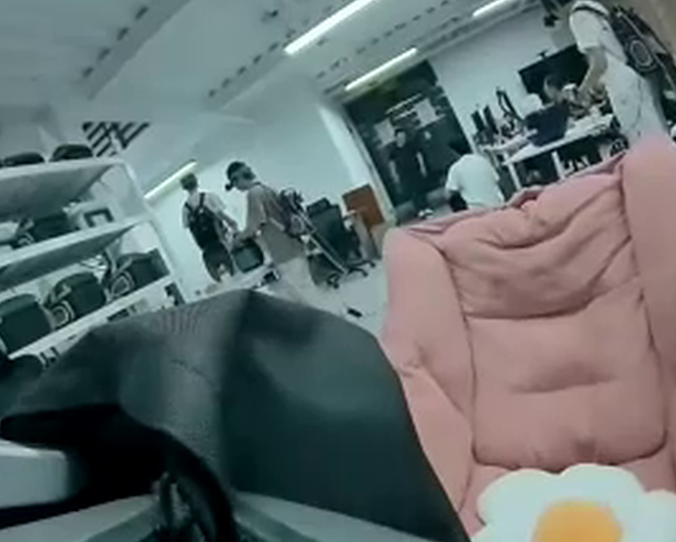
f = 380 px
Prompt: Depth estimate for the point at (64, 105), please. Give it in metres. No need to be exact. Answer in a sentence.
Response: Its depth is about 2.4 metres.

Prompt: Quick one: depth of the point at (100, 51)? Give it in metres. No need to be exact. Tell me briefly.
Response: Approximately 2.5 metres.

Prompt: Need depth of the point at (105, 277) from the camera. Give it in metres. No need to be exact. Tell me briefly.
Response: Estimated at 2.0 metres.

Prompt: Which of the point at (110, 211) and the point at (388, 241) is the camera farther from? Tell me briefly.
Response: The point at (110, 211), I'd say.

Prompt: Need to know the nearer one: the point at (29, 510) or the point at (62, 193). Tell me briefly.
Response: Closer: the point at (29, 510)

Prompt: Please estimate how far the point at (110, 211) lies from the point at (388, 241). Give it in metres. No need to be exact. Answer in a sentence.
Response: I get 2.0 metres.

